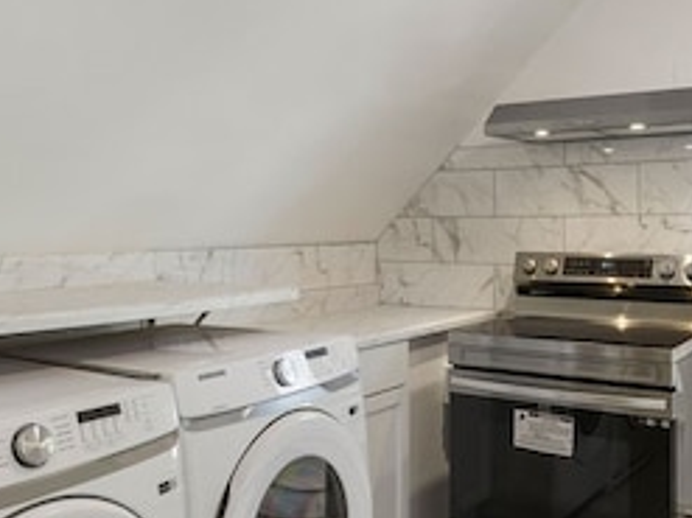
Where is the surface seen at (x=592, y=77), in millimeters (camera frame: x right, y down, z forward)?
(961, -714, 3165)

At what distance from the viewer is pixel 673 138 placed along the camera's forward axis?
117 inches

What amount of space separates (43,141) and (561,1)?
200 centimetres

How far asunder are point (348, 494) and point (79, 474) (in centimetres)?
81

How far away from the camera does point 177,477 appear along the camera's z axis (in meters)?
1.59

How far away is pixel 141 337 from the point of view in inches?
87.1

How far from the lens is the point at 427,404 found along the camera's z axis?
3.05 metres

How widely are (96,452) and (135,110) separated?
3.39 feet

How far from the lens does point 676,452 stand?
242cm

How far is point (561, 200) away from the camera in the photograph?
127 inches

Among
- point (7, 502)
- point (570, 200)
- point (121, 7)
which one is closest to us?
point (7, 502)

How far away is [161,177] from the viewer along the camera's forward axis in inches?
96.0

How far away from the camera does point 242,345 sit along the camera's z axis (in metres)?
2.02

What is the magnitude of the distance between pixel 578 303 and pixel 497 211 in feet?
1.68

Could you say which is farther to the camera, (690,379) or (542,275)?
(542,275)

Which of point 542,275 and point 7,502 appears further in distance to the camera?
point 542,275

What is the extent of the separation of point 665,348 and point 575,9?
4.77 feet

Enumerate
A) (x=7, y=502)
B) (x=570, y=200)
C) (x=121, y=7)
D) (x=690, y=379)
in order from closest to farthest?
(x=7, y=502)
(x=121, y=7)
(x=690, y=379)
(x=570, y=200)

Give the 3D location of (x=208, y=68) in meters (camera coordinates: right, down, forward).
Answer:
(-0.37, -0.51, 2.19)

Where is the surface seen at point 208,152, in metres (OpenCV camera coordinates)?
(-0.41, -0.33, 2.48)

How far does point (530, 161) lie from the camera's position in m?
3.30

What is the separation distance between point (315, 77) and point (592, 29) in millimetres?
1279

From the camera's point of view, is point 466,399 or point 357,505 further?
point 466,399
